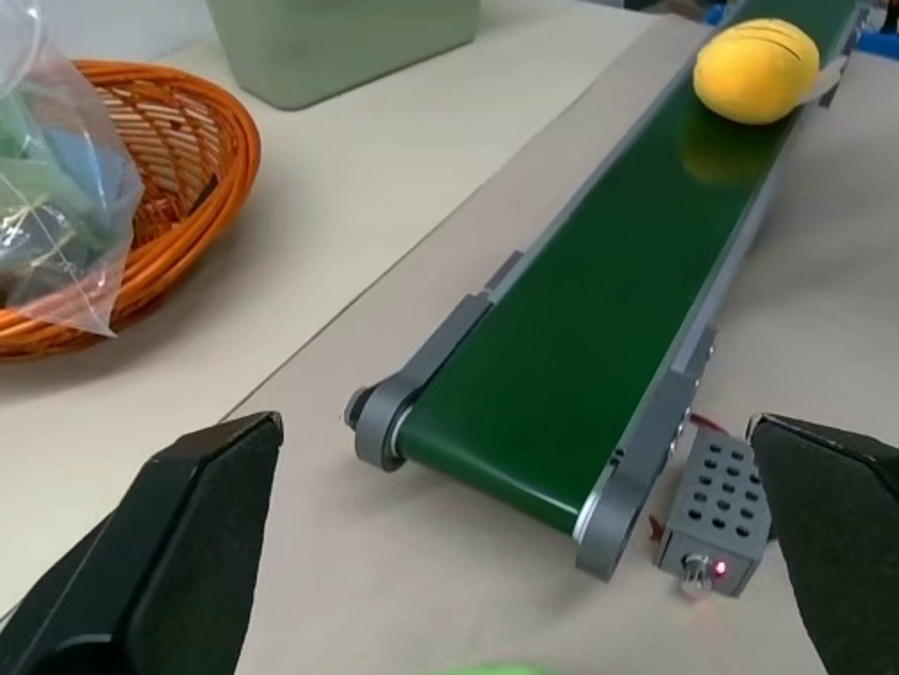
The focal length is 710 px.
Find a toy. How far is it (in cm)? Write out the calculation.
Location: (757, 66)
Edges: (711, 41), (804, 100)
Size in the image = √((804 − 711)² + (100 − 41)²) = 110 px
Physical size ≈ 6.9 cm
Depth = focal length × physical size ÷ size in the image = 710 × 6.9 ÷ 110 = 44.5 cm
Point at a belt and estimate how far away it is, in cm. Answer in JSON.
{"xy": [596, 340], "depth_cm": 30.4}
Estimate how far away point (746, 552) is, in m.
0.267
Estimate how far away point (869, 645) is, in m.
0.076
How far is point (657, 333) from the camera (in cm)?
30.8
